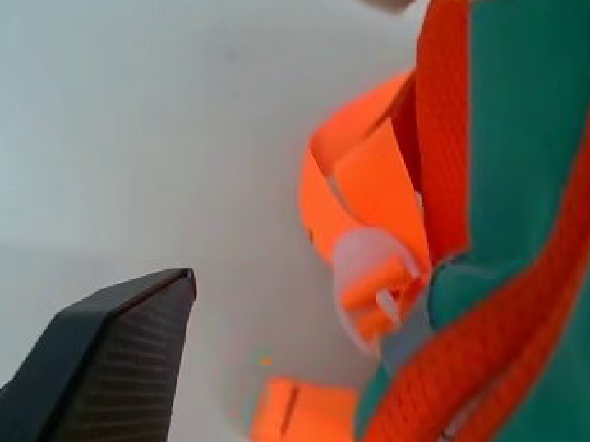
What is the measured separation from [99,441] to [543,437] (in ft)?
0.17

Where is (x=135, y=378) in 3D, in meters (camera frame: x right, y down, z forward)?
(-0.019, 0.019, 0.081)

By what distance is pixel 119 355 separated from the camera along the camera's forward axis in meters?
0.07

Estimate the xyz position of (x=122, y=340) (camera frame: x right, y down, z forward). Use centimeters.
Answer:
(-1.9, 1.4, 7.6)

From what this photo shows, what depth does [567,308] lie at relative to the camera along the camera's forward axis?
0.07 metres

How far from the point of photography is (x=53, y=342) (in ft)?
0.24

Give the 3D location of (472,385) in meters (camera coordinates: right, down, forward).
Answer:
(0.025, 0.024, 0.090)

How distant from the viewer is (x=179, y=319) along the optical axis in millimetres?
101

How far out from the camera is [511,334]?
8.3 cm

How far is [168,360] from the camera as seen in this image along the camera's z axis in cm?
9.3

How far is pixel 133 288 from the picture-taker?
9.0 cm

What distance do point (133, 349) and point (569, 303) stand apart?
5.2 centimetres

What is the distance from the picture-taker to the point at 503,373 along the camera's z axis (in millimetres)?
84

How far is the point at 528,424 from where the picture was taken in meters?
0.08
